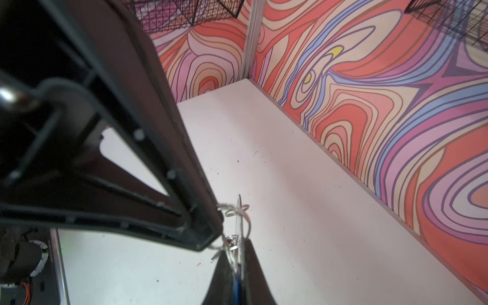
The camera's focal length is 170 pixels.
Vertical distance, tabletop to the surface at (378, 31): 300 millimeters.
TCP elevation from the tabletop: 327 millimeters.
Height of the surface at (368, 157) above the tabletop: 58 millimeters.
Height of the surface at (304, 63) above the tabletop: 157 millimeters.
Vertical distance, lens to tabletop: 432 millimeters.
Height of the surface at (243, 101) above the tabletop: 0 millimeters.
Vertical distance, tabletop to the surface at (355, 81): 197 millimeters.
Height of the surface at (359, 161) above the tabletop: 29 millimeters.
